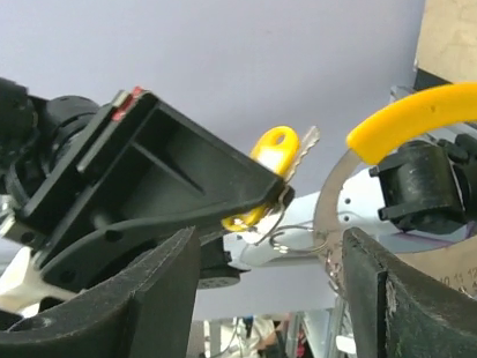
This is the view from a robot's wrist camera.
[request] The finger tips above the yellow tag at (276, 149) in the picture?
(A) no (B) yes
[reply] A
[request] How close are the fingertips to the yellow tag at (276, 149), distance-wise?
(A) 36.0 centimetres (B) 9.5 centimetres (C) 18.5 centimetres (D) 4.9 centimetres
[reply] D
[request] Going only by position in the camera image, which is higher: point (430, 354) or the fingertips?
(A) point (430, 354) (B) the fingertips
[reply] B
